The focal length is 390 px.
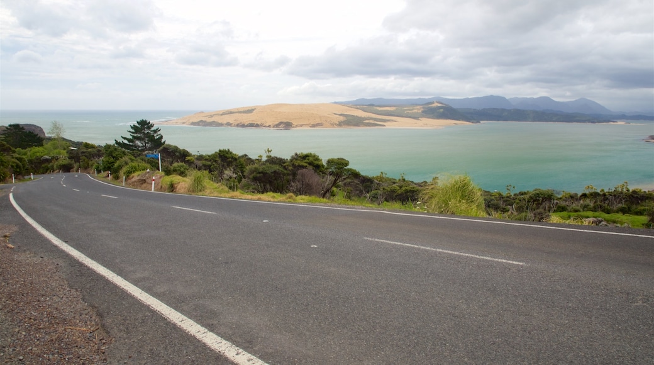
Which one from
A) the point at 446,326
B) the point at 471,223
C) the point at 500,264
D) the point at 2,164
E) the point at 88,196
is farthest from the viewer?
the point at 2,164

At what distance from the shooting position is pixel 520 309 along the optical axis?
12.9 ft

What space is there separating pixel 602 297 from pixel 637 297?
14.7 inches

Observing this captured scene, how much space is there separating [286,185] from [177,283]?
27.5 m

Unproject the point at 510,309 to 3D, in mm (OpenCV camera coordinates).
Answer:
(1838, 1272, 3943)

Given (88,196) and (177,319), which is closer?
(177,319)

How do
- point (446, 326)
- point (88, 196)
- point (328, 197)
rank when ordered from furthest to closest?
1. point (328, 197)
2. point (88, 196)
3. point (446, 326)

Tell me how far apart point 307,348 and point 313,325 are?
1.29 ft

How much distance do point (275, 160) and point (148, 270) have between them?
110ft

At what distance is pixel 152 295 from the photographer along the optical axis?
4.61m

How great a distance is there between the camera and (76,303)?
4363mm

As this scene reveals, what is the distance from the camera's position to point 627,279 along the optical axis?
4.70 meters

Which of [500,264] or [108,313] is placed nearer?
[108,313]

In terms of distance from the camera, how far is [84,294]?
4.68m

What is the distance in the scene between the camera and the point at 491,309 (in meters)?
3.94

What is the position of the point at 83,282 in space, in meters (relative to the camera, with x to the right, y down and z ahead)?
(-3.15, 1.29, 5.09)

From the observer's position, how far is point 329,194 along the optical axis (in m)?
30.8

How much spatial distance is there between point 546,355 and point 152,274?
15.4 feet

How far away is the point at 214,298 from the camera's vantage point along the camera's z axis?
4473mm

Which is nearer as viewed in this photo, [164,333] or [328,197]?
[164,333]

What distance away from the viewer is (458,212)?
11.1 m

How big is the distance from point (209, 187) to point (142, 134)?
6350 centimetres

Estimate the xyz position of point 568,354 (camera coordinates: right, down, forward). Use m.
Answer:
(1.93, 1.38, 3.16)
